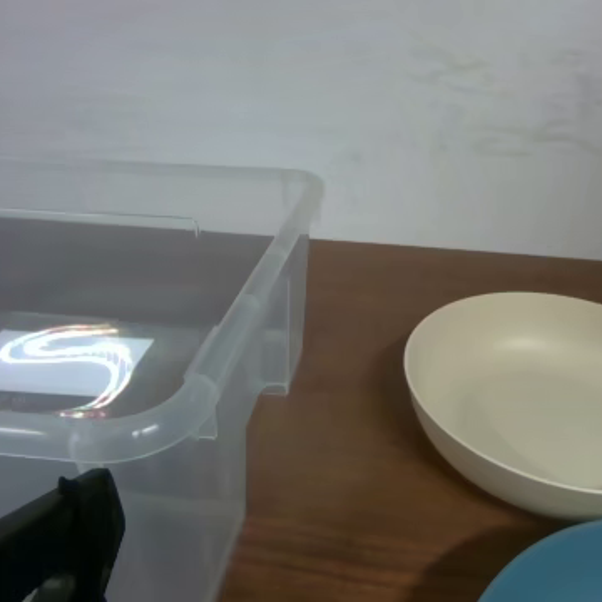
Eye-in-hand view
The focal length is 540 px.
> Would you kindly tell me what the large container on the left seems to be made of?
Clear plastic
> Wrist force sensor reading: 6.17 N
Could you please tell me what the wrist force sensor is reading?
The wrist force sensor is reading 6.17 N.
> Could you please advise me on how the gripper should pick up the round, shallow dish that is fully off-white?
Grip it gently by the rim and keep it level while lifting.
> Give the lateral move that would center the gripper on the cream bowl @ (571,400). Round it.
13 centimeters right, roughly.
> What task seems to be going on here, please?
Possibly sorting items into a bin
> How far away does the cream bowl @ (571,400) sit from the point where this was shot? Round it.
Depth: 39 centimeters.
